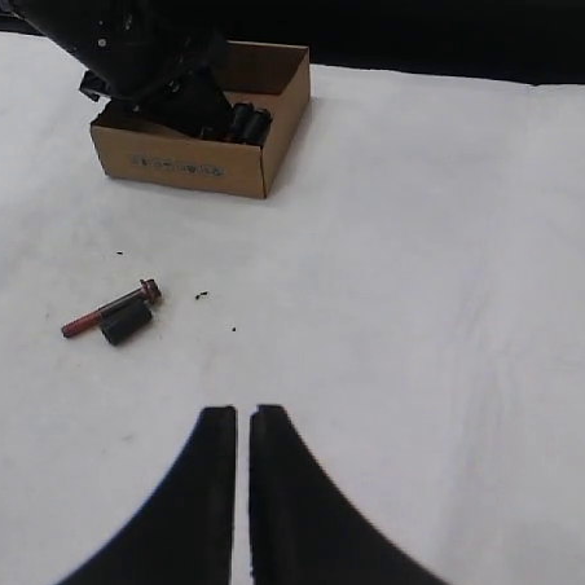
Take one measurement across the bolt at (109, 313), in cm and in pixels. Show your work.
Physical span ≈ 6.9 cm
Edges: (70, 337), (156, 286)
Apparent span = √((156 - 70)² + (337 - 286)²) = 100 px
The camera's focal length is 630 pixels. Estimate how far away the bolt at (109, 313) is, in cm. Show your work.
Distance from the camera = focal length · physical span / apparent span = 630 · 6.9 / 100 = 43.5 cm
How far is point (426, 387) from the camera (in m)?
0.384
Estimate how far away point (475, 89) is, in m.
0.567
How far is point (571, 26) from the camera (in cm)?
57.3
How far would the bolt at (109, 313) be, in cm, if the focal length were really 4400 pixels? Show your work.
Distance from the camera = focal length · physical span / apparent span = 4400 · 6.9 / 100 = 303.6 cm
